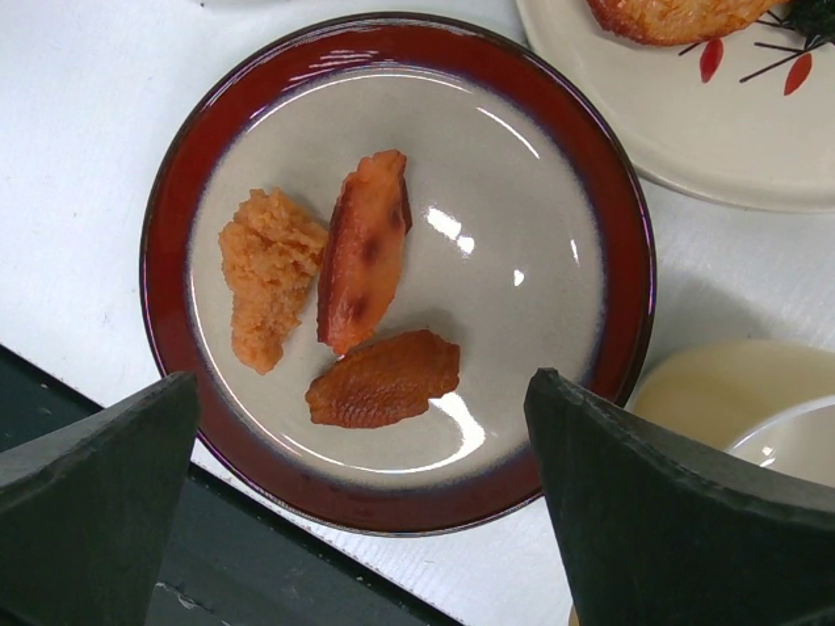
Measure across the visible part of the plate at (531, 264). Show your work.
Real size ≈ 20.3 cm
Edges: (219, 458), (568, 83)
Size in the image = √((568 − 219)² + (458 − 83)²) = 512 px
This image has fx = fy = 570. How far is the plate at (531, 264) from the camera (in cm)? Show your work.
Distance = focal length × real size ÷ size in the image = 570 × 20.3 ÷ 512 = 22.6 cm
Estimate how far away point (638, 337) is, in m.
0.20
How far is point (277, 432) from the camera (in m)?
0.25
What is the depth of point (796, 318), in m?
0.21
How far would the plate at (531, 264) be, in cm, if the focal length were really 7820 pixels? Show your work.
Distance = focal length × real size ÷ size in the image = 7820 × 20.3 ÷ 512 = 310.1 cm
